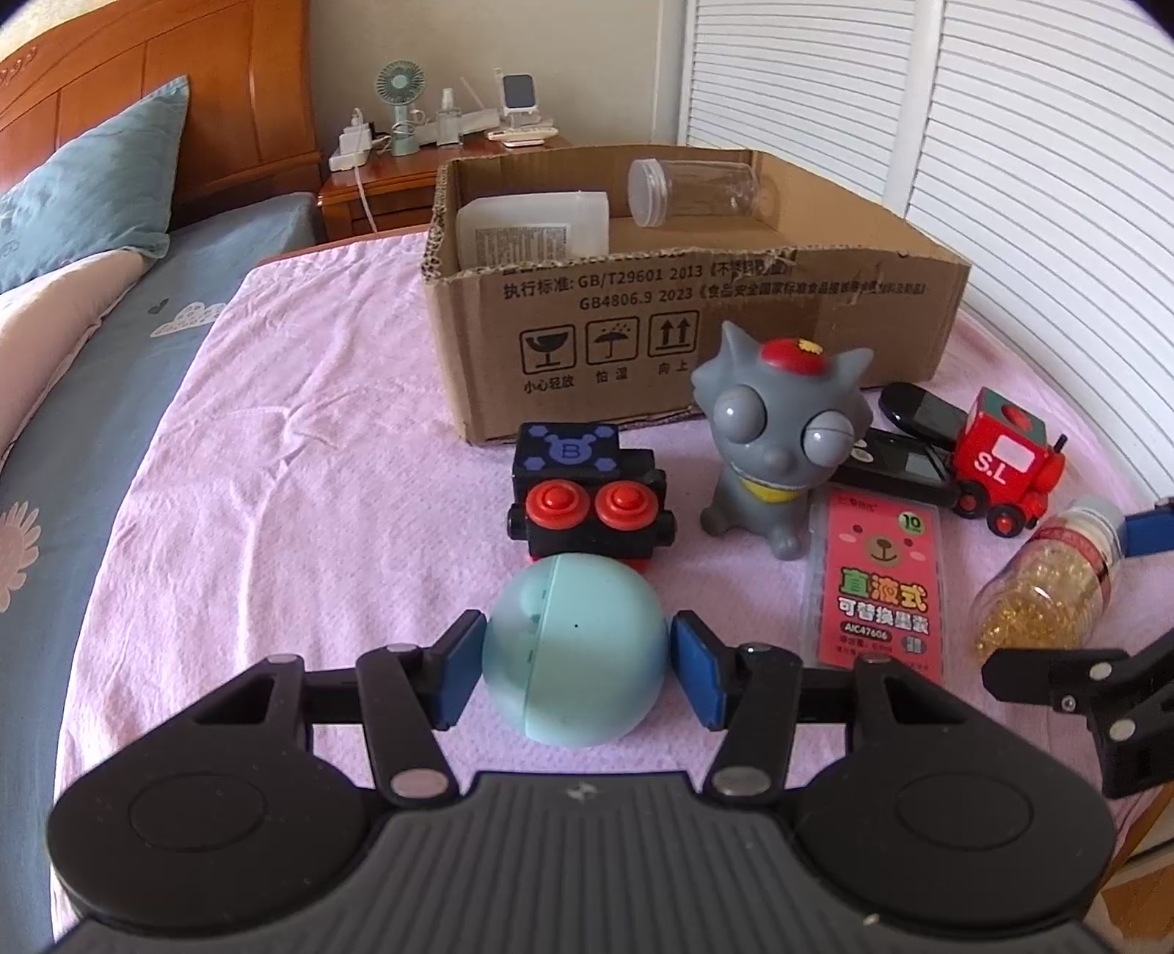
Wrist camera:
Query: The pink cloth at (309, 470) is fixed in place; which horizontal direction should the pale blue egg-shaped toy be shifted to reach it?
Result: left
Query: For the pale blue egg-shaped toy to reach the pink cloth at (309, 470), which depth direction relative to the camera is needed: farther or closer?
Result: farther
Query: With fingers that open to 20 millimeters, is the pale blue egg-shaped toy narrow enough for the gripper to close around it? Answer yes or no.
Result: No
Query: With the pink cloth at (309, 470) as the reference, is the pale blue egg-shaped toy down or up on screen?
Result: down
